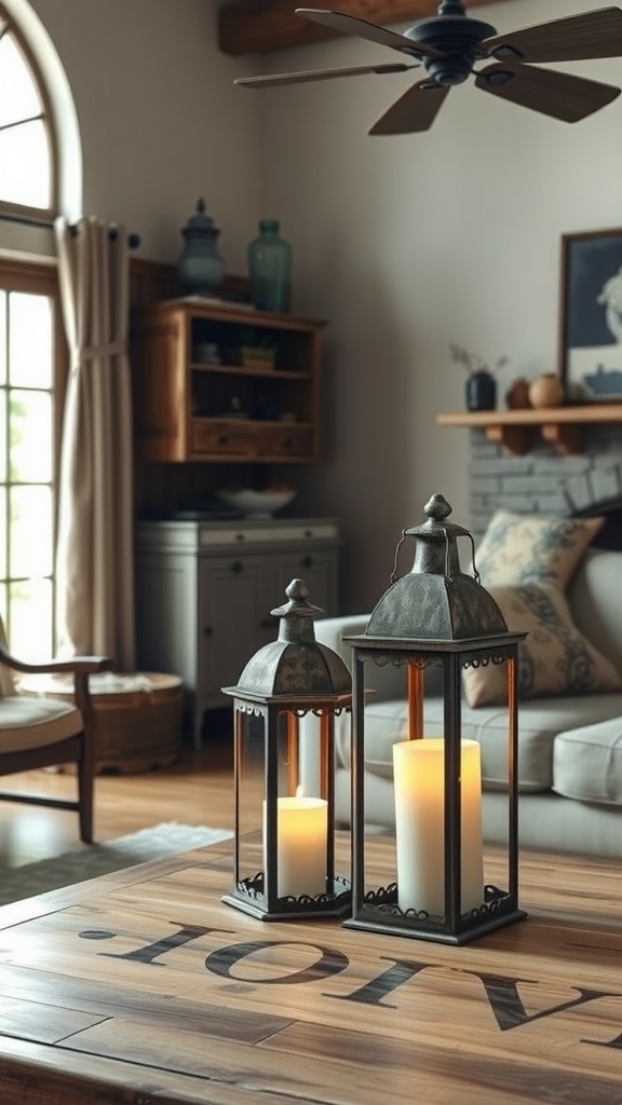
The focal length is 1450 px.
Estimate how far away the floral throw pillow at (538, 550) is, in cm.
447.7
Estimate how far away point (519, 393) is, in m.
5.953
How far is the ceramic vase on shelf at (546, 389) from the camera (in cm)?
581.2
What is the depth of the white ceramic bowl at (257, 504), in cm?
638.3
